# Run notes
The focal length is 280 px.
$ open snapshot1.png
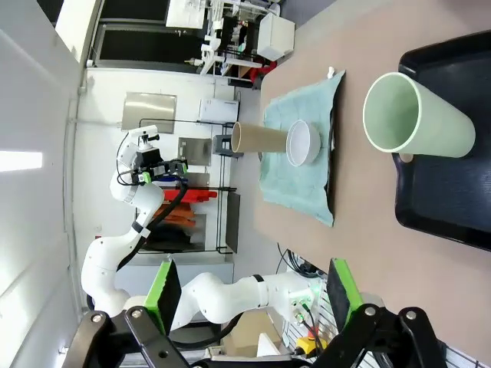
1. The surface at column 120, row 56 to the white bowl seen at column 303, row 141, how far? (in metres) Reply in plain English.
As the crow flies, the surface at column 120, row 56 to the white bowl seen at column 303, row 141 is 4.15 meters.
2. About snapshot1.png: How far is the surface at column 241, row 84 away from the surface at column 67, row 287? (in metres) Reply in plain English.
The 3D distance between the surface at column 241, row 84 and the surface at column 67, row 287 comes to 3.63 meters.
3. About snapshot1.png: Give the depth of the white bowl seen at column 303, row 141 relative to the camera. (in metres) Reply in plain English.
The camera sees the white bowl seen at column 303, row 141 at a depth of 0.68 meters.
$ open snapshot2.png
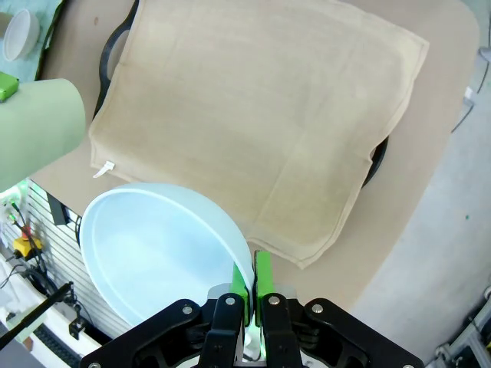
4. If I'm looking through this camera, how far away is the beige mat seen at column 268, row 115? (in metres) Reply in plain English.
From where the picture was taken, the beige mat seen at column 268, row 115 is about 0.35 meters away.
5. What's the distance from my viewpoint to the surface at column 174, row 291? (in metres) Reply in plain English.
From the lens, the surface at column 174, row 291 is about 0.17 meters away.
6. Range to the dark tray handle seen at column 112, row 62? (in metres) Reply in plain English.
The z-distance from the camera to the dark tray handle seen at column 112, row 62 is 0.38 meters.
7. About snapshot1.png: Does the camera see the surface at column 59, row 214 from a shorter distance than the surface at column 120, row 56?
Yes.
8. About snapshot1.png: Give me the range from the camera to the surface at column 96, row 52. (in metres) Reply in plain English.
The surface at column 96, row 52 lies at roughly 3.52 meters from the camera.
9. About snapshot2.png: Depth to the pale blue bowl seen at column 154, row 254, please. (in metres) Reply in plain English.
The estimated depth of the pale blue bowl seen at column 154, row 254 from the camera is 0.17 meters.
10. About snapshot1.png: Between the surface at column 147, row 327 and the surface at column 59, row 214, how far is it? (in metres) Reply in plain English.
Measured in 3D, the distance from the surface at column 59, row 214 to the surface at column 147, row 327 is 3.77 meters.
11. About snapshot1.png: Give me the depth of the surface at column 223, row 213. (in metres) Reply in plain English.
The camera sees the surface at column 223, row 213 at a depth of 4.30 meters.
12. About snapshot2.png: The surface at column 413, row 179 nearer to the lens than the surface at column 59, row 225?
Yes.
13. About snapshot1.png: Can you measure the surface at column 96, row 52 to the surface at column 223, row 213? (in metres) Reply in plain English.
Taking depth into account, the surface at column 96, row 52 and the surface at column 223, row 213 are 3.27 meters apart.
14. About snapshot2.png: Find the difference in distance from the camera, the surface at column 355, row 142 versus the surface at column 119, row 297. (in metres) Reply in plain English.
Seen from the camera, the surface at column 355, row 142 lies further off than the surface at column 119, row 297 by about 0.17 meters.
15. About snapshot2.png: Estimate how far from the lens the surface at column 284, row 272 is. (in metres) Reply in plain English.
Seen from the camera, the surface at column 284, row 272 lies at a depth of 0.41 meters.
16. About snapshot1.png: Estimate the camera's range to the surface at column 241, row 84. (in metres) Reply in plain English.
The camera's distance to the surface at column 241, row 84 comes out to 3.59 meters.
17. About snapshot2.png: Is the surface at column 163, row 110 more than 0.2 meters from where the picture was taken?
Yes.
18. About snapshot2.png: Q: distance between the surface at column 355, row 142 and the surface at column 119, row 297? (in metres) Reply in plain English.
The estimated distance from the surface at column 119, row 297 to the surface at column 355, row 142 is 0.31 meters.
